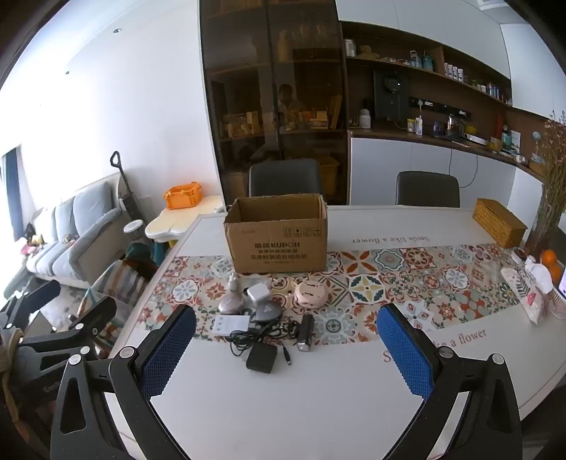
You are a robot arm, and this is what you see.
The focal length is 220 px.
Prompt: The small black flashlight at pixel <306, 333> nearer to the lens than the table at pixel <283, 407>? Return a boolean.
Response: false

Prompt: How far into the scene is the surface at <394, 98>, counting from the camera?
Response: 115.7 centimetres.

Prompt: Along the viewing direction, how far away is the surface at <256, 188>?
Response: It's roughly 110.7 centimetres from the lens.

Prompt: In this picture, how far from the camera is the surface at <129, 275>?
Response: The camera is 55.3 centimetres from the surface at <129, 275>.

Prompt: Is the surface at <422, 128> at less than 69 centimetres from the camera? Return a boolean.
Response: false

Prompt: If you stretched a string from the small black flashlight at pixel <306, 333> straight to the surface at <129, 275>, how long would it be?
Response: ~56.3 centimetres

